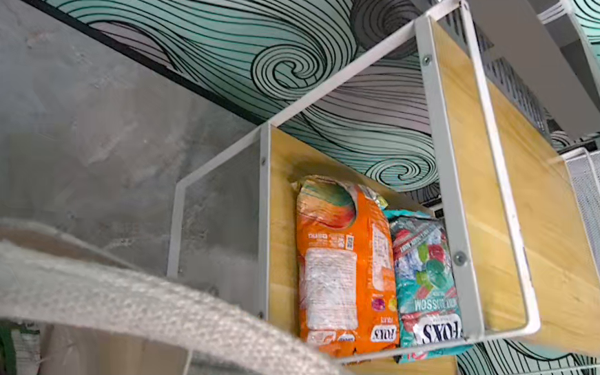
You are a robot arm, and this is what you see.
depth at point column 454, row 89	29.3 cm
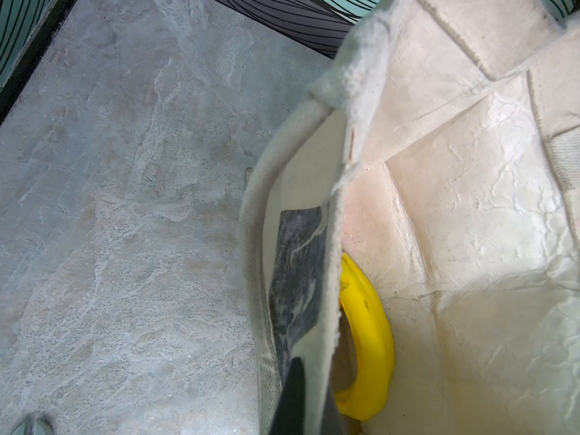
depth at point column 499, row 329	21.1 cm
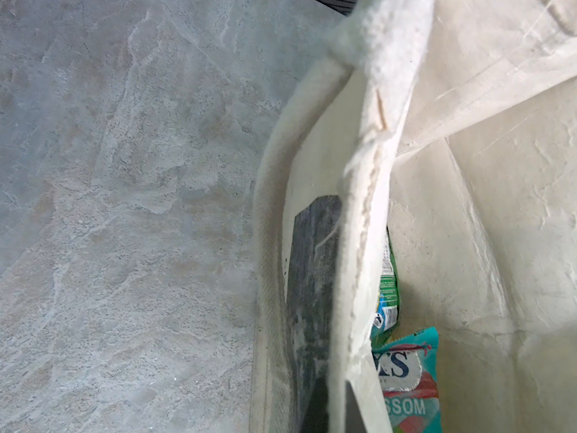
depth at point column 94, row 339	27.1 cm
